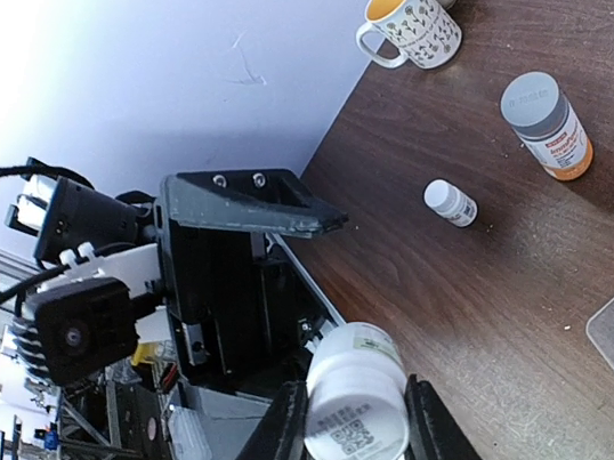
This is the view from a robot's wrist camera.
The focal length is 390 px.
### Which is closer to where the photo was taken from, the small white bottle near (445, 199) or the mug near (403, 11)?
small white bottle

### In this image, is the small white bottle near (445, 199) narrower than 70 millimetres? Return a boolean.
true

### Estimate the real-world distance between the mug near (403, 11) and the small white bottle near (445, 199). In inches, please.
9.8

